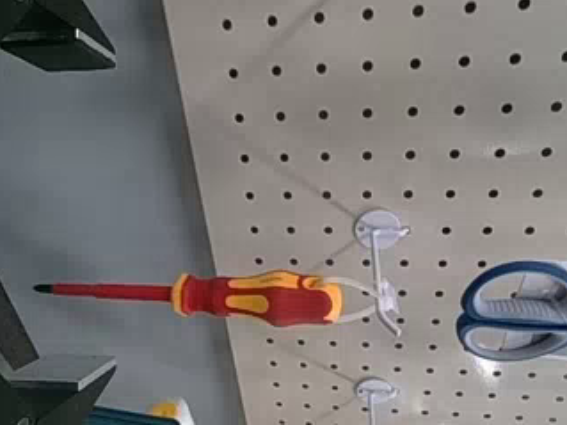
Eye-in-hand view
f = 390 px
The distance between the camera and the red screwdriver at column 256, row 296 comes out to 21.9 centimeters.
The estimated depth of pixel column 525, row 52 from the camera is 21.6 centimeters.
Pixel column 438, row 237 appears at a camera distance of 27.8 centimeters.
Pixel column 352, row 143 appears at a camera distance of 25.9 centimeters.
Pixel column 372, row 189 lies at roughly 27.1 centimeters from the camera.
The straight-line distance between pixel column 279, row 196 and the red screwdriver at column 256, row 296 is 9.1 centimeters.
